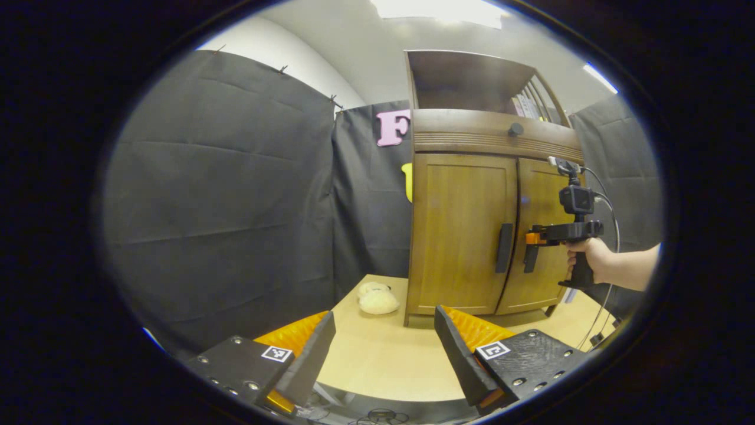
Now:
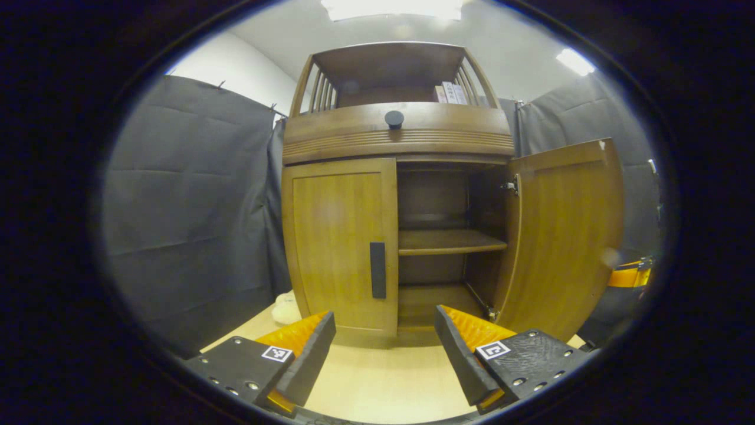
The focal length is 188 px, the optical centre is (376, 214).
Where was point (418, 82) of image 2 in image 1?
[495, 91]
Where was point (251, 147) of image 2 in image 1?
[318, 135]
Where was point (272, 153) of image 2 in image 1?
[338, 143]
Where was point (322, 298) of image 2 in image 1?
[440, 278]
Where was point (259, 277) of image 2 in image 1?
[323, 266]
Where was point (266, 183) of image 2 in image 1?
[332, 171]
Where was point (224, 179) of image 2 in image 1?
[292, 164]
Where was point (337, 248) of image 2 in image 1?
[467, 230]
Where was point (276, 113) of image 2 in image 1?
[335, 105]
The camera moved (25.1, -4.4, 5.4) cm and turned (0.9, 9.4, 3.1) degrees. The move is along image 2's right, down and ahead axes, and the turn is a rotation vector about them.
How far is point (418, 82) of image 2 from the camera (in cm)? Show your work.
Same point in image 1: (495, 91)
Lens distortion: too large to triangulate
Depth ≈ 66.7 cm
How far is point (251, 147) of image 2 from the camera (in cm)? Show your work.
Same point in image 1: (318, 135)
Lens distortion: too large to triangulate
Depth ≈ 103.0 cm
